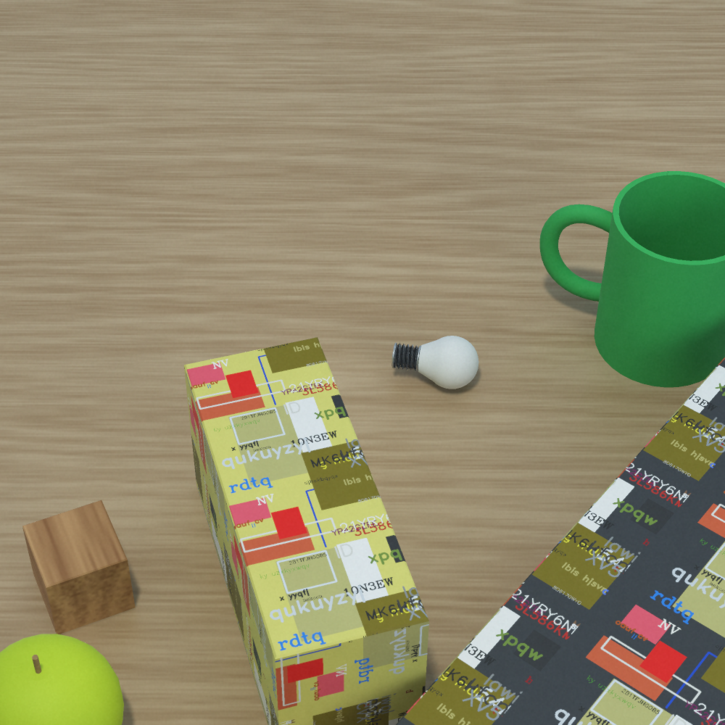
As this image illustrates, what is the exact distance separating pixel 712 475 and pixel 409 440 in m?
0.16

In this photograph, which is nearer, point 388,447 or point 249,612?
point 249,612

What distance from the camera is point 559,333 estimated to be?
891 millimetres

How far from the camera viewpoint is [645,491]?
0.75 meters

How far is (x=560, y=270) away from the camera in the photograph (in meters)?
0.88

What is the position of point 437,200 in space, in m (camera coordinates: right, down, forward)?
(0.044, -0.095, 0.966)

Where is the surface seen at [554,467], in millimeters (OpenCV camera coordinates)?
(96, 53, 825)

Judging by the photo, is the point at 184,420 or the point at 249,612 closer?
the point at 249,612

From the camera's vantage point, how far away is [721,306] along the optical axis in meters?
0.83

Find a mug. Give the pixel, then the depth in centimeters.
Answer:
(649,290), 82.0 centimeters

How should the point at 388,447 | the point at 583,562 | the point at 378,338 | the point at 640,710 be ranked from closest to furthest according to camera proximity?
the point at 640,710
the point at 583,562
the point at 388,447
the point at 378,338

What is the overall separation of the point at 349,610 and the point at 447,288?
296 mm

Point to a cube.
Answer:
(79, 567)

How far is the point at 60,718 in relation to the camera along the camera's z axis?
0.67 metres

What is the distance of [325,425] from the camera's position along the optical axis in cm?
72.7

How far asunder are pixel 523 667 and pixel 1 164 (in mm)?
482

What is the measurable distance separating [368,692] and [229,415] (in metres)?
0.14

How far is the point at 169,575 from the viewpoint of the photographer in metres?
0.78

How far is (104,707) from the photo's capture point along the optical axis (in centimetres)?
67.7
